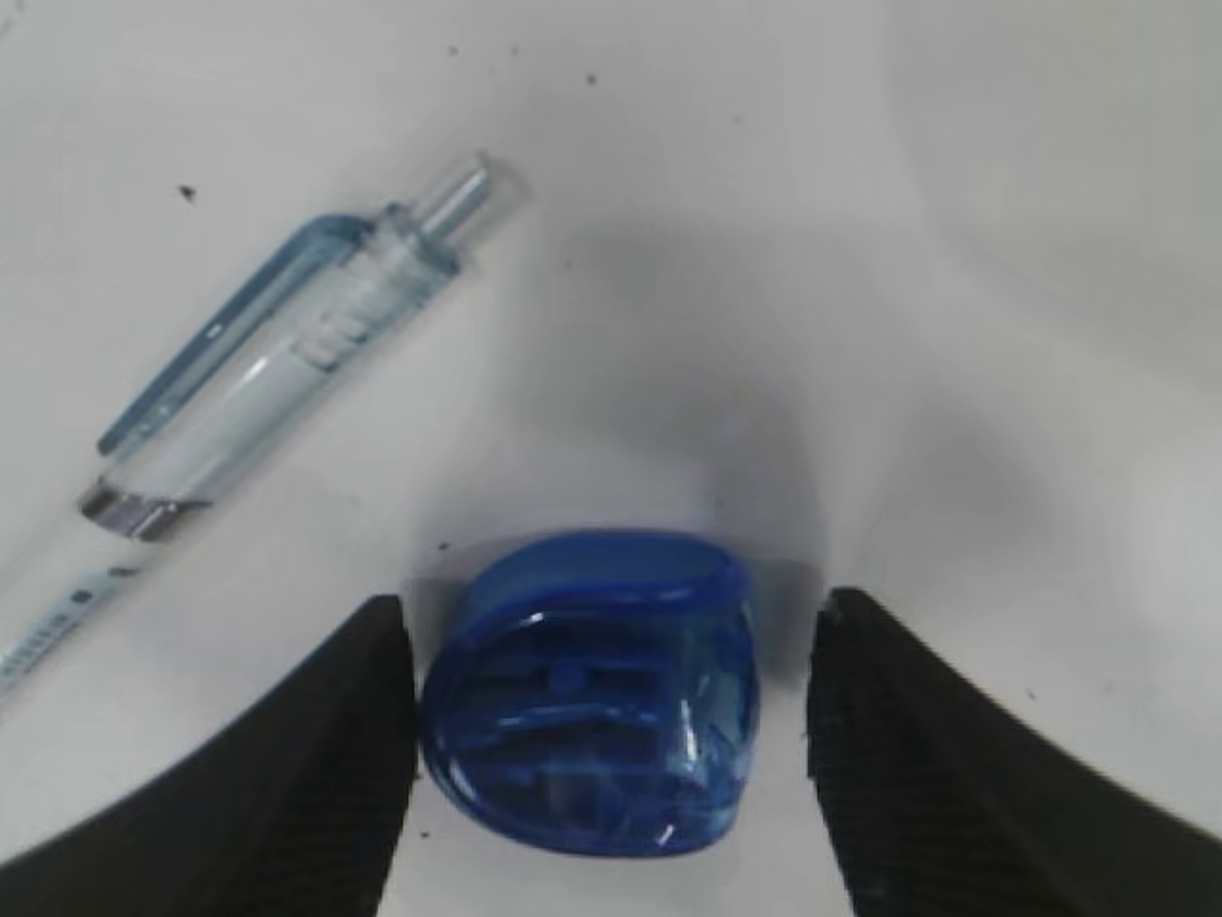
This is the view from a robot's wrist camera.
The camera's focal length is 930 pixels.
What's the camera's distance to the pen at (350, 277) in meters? Approx. 0.107 m
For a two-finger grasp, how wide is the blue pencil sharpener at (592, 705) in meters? Approx. 0.040 m
